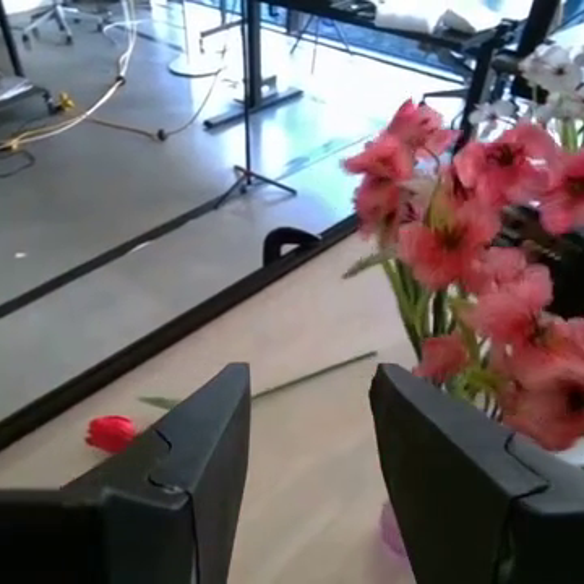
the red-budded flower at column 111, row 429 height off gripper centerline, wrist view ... 0.236 m down.
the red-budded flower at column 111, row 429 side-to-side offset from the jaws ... 0.143 m left.
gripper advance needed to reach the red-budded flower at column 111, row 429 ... 0.334 m.
